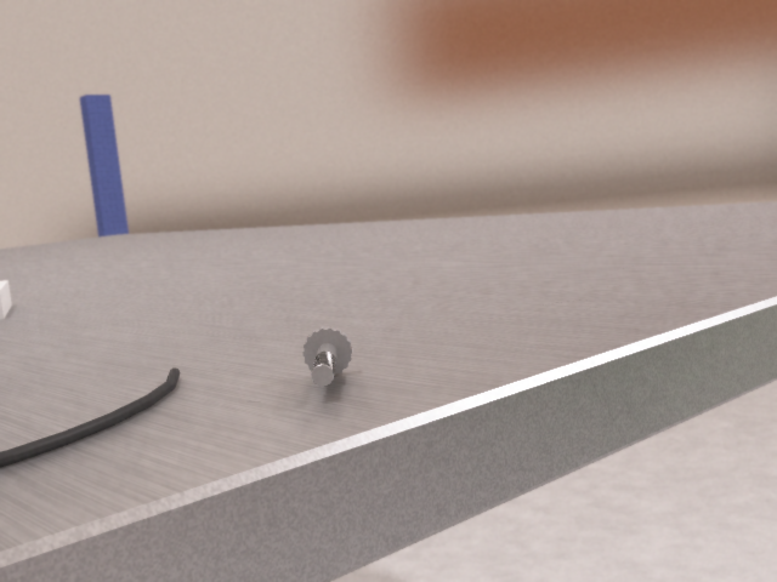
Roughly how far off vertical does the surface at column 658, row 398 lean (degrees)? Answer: 0
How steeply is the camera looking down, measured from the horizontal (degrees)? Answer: 7
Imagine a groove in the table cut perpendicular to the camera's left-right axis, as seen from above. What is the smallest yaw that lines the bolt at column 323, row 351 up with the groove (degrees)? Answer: 1
